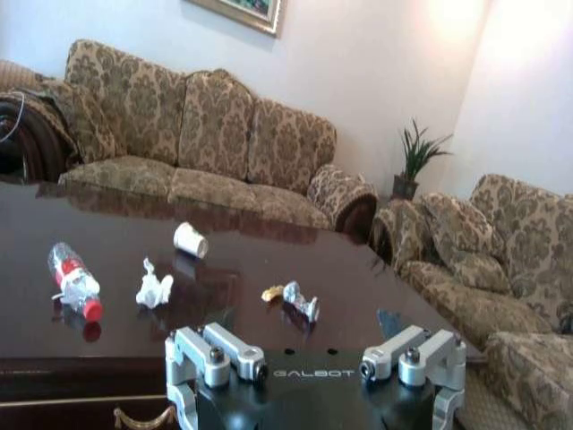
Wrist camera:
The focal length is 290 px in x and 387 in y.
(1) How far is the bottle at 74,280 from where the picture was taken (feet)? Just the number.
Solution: 2.2
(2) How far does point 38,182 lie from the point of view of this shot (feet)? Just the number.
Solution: 3.8
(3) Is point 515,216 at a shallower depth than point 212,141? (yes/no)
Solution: Yes
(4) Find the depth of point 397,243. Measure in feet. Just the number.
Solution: 6.3
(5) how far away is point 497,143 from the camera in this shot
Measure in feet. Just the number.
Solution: 9.4
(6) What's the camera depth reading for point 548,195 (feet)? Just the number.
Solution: 5.7
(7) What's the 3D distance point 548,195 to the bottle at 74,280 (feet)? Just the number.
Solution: 7.6
